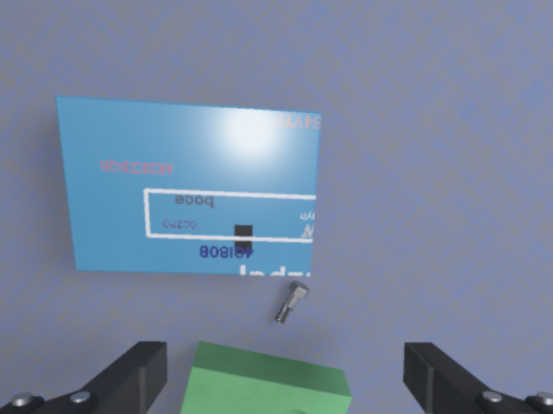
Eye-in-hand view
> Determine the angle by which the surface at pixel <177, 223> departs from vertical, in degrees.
90
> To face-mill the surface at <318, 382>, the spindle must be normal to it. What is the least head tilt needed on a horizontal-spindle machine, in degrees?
0
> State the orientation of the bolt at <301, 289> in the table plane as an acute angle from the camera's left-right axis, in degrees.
60
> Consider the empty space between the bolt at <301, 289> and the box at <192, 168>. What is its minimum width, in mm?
15
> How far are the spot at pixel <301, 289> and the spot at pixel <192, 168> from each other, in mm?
80
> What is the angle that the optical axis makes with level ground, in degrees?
77
